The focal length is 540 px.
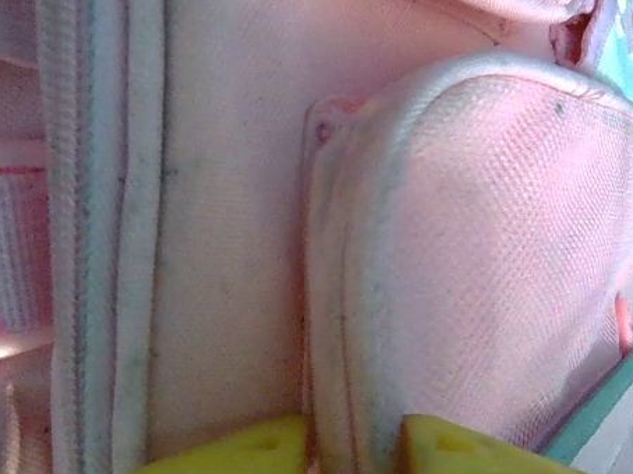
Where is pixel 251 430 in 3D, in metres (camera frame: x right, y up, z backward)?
(-0.010, -0.029, -0.082)

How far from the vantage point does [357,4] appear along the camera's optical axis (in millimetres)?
105

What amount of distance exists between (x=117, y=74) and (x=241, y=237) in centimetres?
2.9

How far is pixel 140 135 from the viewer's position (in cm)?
7.6

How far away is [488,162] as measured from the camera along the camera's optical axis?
11.2 cm

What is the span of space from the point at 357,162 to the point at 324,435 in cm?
4.4

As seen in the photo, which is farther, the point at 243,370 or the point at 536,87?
the point at 536,87

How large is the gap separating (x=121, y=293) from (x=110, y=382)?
13 millimetres

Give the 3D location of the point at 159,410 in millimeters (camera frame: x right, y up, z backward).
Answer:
(-23, -26, -82)

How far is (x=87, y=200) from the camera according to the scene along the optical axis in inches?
2.92

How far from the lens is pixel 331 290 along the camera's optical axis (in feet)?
0.283

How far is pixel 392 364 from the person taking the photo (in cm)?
8.8

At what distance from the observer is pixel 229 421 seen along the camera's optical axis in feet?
0.290

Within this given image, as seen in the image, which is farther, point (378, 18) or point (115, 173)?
point (378, 18)

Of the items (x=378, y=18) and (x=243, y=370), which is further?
(x=378, y=18)

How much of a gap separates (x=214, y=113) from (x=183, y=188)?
1.2 centimetres

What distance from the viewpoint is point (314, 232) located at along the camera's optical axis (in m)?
0.090

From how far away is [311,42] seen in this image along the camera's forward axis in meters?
0.097

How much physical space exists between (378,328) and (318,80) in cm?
4.6

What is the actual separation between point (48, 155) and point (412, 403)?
0.070 metres

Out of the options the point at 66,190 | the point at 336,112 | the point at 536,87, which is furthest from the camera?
the point at 536,87

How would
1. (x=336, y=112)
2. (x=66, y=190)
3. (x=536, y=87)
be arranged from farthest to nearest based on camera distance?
(x=536, y=87)
(x=336, y=112)
(x=66, y=190)

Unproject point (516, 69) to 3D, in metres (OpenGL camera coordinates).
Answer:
(0.044, 0.036, -0.116)
